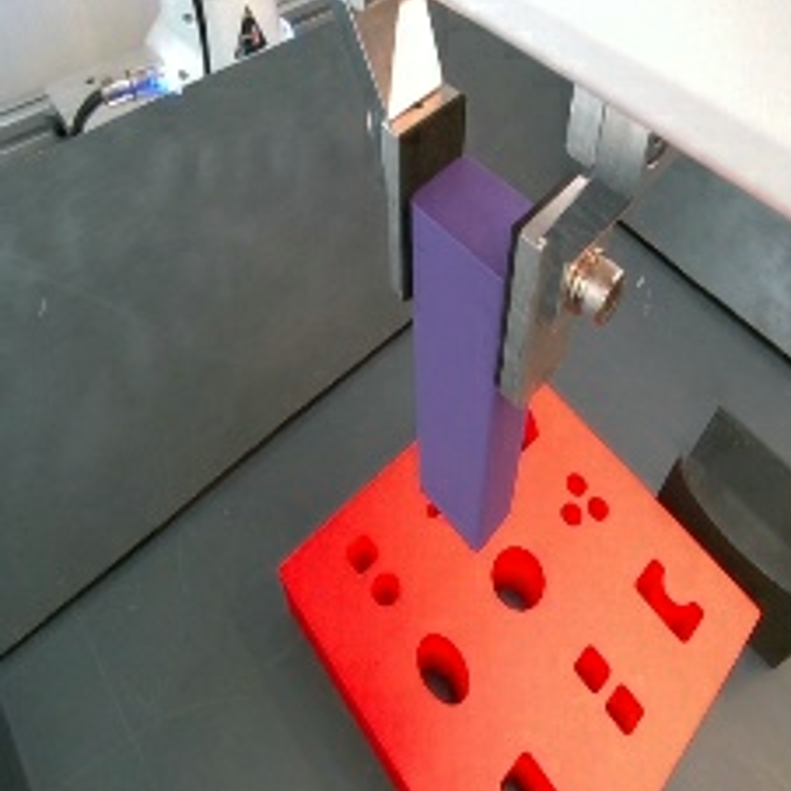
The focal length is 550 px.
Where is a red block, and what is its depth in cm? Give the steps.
Pixel: (530, 694)
Endpoints: (389, 769), (664, 516)
Size in the image = √((664 - 389)² + (769 - 516)²) = 374 px
Actual size ≈ 22.8 cm
Depth = focal length · actual size / size in the image = 550 · 22.8 / 374 = 33.5 cm
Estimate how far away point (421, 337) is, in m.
0.17
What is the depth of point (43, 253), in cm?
34.7
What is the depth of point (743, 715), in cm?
37.8
